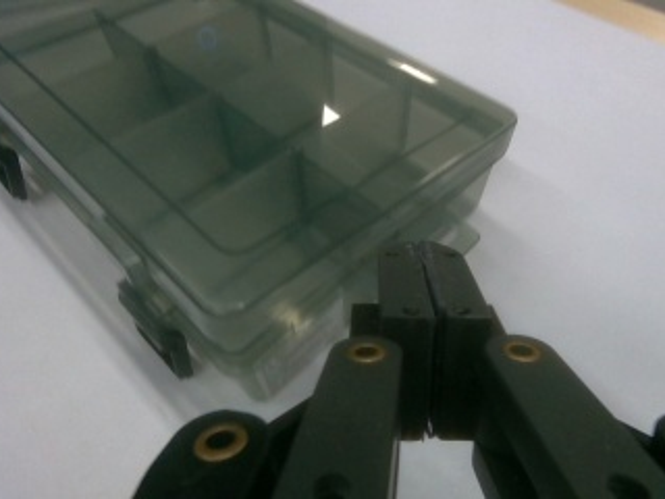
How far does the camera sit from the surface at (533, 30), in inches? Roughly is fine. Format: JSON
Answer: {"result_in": 11}
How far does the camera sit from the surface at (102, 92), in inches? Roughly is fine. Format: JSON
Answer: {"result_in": 8}
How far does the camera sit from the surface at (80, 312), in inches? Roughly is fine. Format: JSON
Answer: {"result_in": 7}
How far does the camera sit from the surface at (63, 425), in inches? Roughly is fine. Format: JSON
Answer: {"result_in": 6}
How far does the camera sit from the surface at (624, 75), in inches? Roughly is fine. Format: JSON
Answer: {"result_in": 10}
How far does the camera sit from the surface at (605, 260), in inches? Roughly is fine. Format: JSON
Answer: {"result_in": 7}
